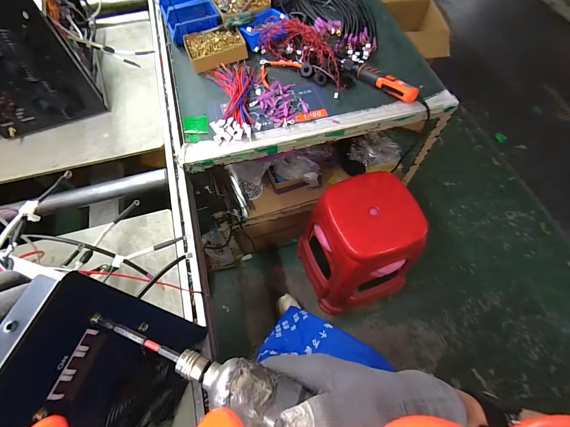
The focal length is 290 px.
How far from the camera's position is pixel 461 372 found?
1162mm

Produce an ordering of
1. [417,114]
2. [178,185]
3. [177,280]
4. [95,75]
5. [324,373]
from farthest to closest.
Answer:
1. [95,75]
2. [417,114]
3. [178,185]
4. [177,280]
5. [324,373]

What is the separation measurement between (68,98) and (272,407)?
94.8cm

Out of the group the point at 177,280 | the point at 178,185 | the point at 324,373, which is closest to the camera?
the point at 324,373

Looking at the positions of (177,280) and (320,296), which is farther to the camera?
(320,296)

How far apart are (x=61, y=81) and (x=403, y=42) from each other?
1.00 m

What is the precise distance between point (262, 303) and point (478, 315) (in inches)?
37.23

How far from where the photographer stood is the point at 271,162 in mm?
1081

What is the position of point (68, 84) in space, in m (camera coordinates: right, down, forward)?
(-0.556, -0.332, 0.742)

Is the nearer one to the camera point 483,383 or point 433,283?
point 483,383

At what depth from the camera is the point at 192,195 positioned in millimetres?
734

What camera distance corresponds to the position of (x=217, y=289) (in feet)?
4.31

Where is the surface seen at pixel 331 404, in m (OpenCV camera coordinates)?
(0.028, 0.113, 0.172)

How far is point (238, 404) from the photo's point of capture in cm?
19.5

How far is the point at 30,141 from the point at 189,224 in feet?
1.76

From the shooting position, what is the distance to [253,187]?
44.62 inches

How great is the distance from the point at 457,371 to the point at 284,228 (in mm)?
916

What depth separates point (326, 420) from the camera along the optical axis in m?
0.17

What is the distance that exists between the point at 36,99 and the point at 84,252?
18.92 inches

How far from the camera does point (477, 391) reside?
3.789ft

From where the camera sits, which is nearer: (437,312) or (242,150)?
(242,150)

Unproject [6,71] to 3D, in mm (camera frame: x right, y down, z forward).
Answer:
(-643, -328, 667)

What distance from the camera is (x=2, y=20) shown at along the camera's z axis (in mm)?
587
